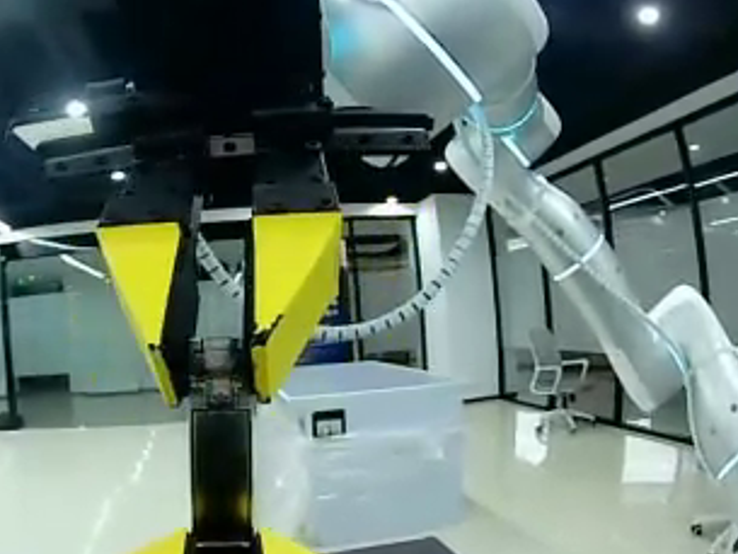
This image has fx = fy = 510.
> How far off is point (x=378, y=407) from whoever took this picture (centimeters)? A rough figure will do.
approximately 235 centimeters
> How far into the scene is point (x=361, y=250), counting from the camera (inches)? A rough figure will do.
approximately 234 inches
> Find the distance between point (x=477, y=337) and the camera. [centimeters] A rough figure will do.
approximately 580 centimeters
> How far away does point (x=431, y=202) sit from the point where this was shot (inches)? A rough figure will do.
approximately 235 inches
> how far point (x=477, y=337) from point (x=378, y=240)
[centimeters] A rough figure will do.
approximately 161 centimeters
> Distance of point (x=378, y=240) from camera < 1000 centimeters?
yes
